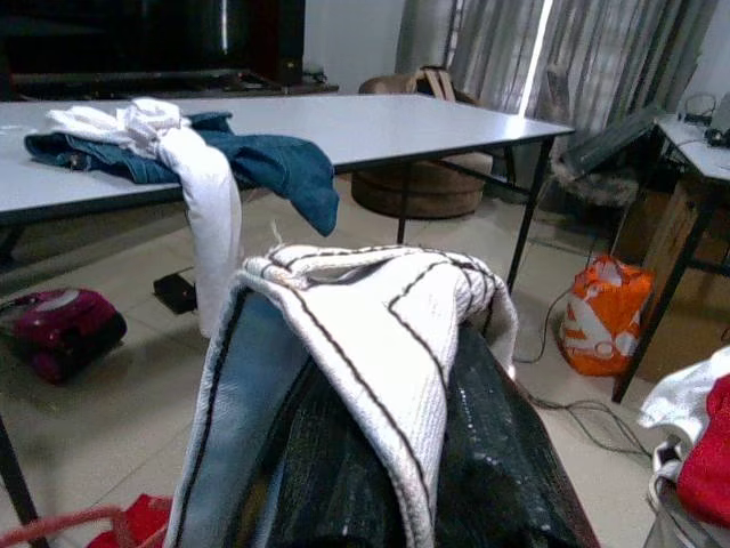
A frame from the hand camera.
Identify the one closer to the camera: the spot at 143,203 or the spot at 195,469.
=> The spot at 195,469
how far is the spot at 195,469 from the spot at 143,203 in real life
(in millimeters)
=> ~609mm
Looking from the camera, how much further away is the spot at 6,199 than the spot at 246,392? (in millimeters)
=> ~461mm
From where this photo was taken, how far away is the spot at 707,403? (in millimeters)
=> ~350mm
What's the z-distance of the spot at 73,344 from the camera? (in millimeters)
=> ~1228mm
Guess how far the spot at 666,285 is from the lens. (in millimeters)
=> ~1197mm
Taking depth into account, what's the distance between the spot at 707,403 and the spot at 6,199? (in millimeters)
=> ~754mm
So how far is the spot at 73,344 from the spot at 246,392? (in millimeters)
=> ~1376mm
